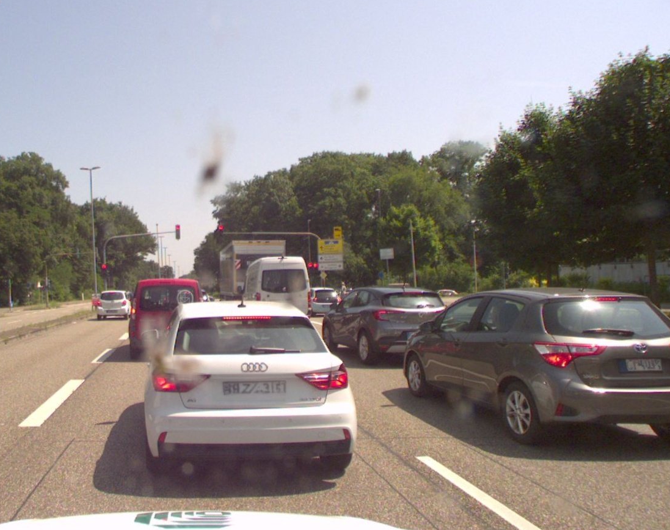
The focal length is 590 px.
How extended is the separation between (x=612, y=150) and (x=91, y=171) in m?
31.8

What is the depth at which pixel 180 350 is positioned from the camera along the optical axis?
14.6 ft

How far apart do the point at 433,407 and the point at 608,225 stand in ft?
48.6

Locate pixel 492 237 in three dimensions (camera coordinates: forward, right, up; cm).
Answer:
(2681, 584, 104)

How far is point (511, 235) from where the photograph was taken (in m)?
27.3

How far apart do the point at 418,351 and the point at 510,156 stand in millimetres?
19346

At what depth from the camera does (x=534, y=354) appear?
6293 mm

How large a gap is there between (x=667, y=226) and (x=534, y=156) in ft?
25.0

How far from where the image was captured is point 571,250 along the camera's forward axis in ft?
74.8

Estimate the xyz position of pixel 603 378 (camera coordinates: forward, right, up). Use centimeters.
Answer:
(615, 226, -102)

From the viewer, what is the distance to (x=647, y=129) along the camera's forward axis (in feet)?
68.4

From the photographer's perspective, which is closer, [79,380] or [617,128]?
[79,380]

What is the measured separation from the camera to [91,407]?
7.11 meters

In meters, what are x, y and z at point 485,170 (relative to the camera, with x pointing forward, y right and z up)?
(27.00, 5.60, 3.77)

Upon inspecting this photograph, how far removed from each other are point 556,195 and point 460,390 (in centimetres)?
1575

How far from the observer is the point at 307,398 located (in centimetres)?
462

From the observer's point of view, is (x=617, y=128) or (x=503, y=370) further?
(x=617, y=128)

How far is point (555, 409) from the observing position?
19.8 feet

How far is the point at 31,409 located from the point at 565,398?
19.4 ft

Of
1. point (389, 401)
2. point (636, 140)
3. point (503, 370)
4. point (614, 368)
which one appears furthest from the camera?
point (636, 140)

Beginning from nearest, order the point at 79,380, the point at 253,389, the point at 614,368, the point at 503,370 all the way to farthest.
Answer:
1. the point at 253,389
2. the point at 614,368
3. the point at 503,370
4. the point at 79,380

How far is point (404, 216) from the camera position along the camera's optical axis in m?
51.0

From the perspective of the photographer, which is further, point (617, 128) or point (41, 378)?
point (617, 128)
